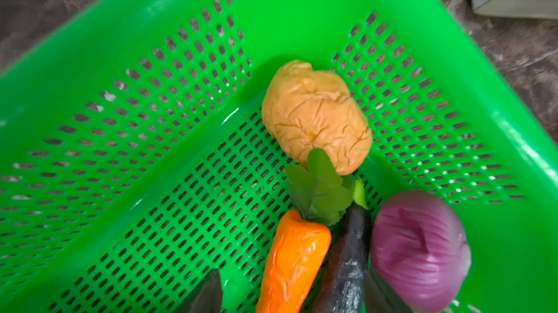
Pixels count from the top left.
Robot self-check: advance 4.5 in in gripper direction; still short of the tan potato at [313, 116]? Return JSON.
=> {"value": false}
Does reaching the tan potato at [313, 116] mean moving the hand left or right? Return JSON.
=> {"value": "right"}
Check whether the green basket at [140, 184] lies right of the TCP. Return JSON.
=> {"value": false}
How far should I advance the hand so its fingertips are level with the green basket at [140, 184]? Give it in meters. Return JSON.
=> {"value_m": 0.076}
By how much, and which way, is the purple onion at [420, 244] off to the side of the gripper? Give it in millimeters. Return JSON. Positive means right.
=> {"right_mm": 78}
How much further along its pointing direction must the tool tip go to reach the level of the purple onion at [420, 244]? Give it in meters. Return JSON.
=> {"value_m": 0.031}
